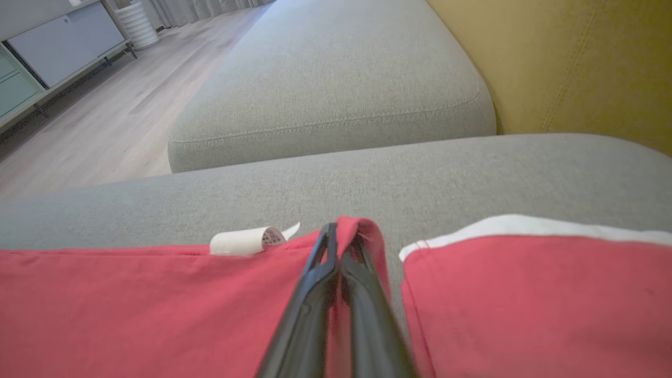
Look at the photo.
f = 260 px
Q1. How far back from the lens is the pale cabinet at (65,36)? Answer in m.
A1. 1.722 m

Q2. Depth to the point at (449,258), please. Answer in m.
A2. 0.127 m

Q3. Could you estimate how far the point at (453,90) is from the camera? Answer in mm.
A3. 366 mm

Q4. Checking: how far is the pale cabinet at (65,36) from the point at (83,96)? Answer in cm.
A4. 41.5 cm

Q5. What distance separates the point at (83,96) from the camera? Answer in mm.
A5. 1891 mm

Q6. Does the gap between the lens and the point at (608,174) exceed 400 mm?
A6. no

